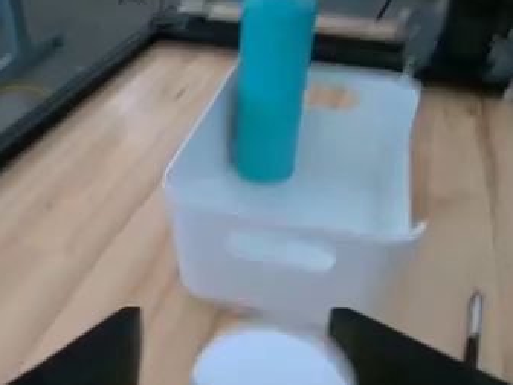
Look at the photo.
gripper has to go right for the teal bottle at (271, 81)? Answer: Yes
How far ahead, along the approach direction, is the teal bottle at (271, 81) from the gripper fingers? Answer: 26.3cm
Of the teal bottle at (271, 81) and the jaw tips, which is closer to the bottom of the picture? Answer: The jaw tips
